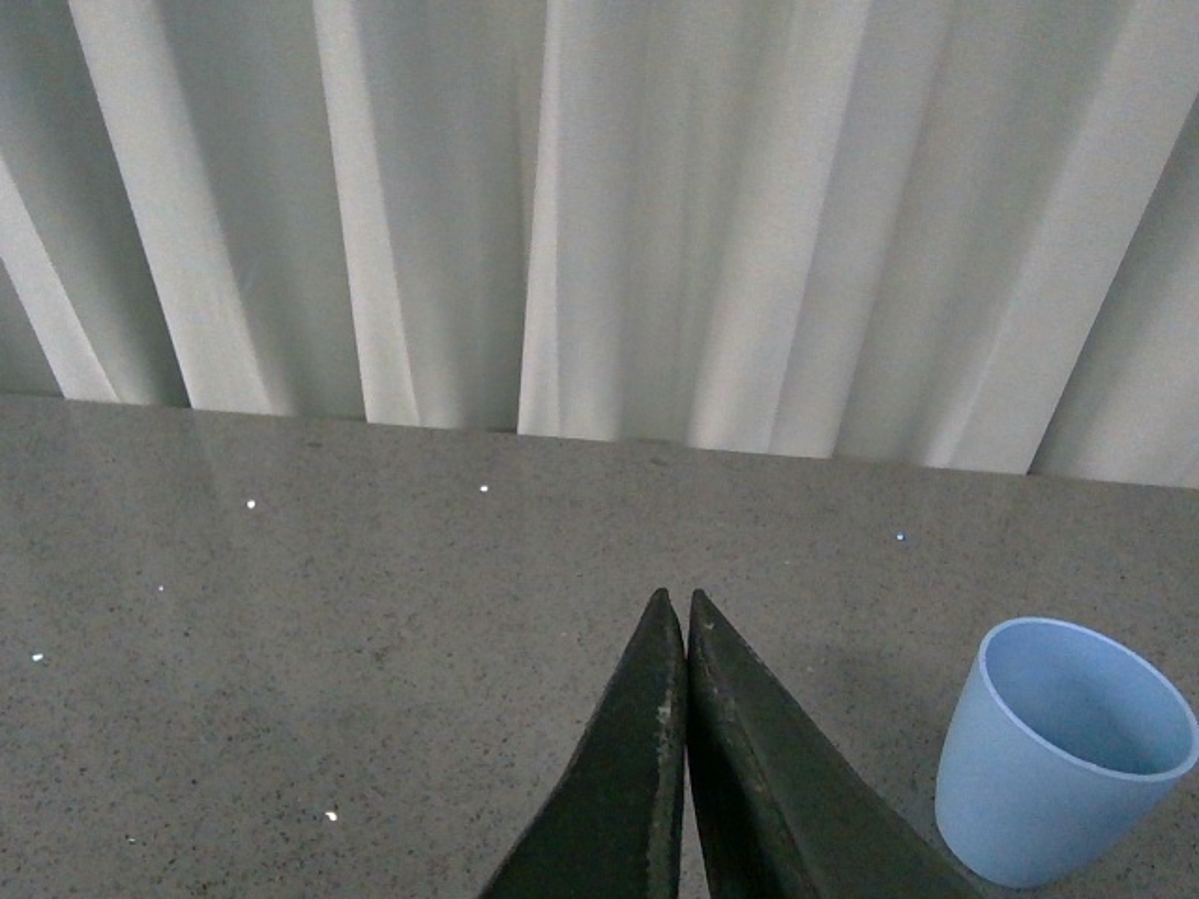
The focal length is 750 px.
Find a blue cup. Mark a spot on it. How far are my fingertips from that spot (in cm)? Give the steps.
Where the fingertips would meet: pixel (664, 618), depth ≈ 10.2 cm
Blue cup: pixel (1072, 735), depth ≈ 32.7 cm
Forward = object depth − fingertip depth = 32.7 − 10.2 = 22.5 cm
Right of the fingertips ≈ 20.0 cm
Down from the fingertips ≈ 10.0 cm
Straight-line distance = √(forward² + right² + down²) = √(22.5² + 20.0² + 10.0²) = 31.7 cm
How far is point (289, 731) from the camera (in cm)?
38.2
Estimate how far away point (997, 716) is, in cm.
28.7
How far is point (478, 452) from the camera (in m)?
0.617
